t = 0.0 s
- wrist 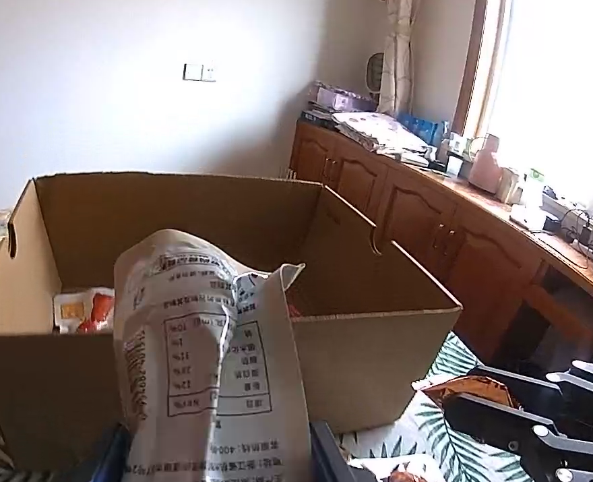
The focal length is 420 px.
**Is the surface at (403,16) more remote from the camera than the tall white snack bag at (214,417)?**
Yes

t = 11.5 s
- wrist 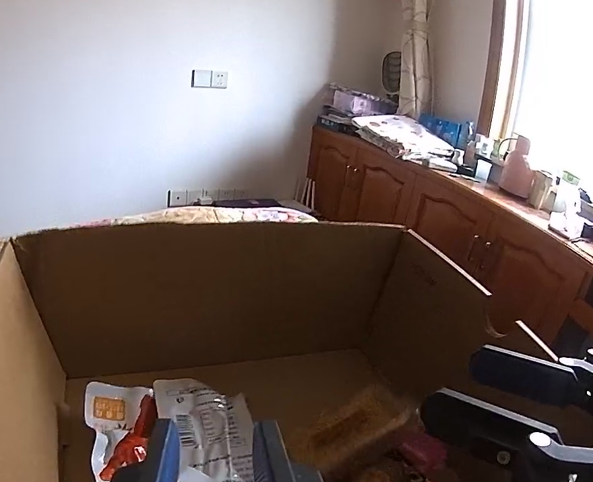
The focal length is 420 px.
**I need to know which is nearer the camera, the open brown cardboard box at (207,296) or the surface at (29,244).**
The surface at (29,244)

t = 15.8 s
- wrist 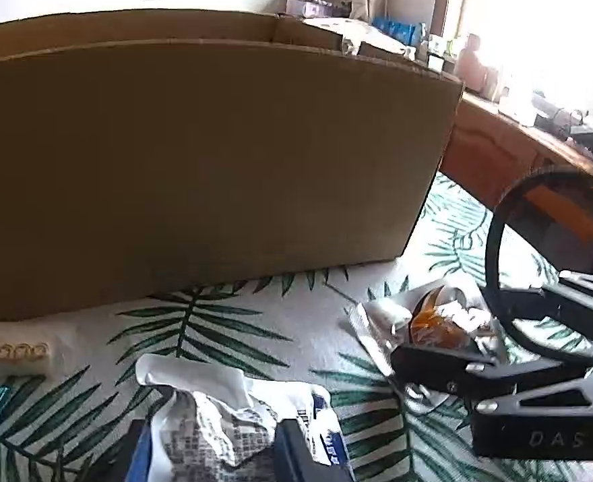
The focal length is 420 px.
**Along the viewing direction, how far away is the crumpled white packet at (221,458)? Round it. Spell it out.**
Ten centimetres

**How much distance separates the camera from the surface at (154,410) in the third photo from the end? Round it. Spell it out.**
Nine centimetres

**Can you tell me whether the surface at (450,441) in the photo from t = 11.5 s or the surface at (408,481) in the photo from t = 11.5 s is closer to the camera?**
The surface at (450,441) in the photo from t = 11.5 s

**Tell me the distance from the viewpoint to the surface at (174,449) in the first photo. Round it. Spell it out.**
Eight centimetres

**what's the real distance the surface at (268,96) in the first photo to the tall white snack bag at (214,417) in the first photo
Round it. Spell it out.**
Two hundred nineteen centimetres

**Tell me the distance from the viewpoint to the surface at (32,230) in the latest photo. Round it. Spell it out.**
Fourteen centimetres

